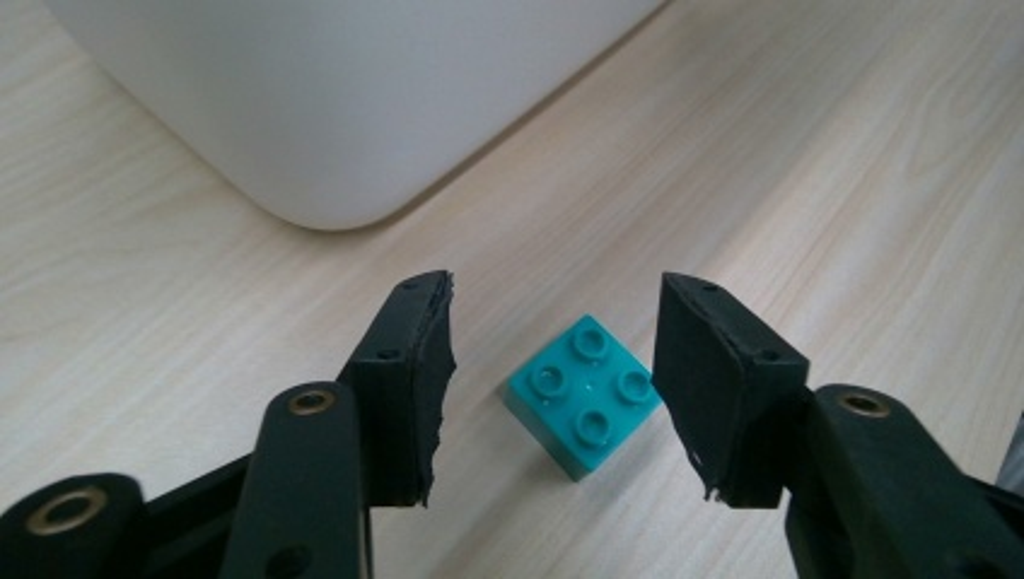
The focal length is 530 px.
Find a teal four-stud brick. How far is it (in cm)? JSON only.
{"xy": [580, 396], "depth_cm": 13.9}
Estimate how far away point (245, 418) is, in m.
0.148
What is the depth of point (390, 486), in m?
0.081
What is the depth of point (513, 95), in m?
0.180
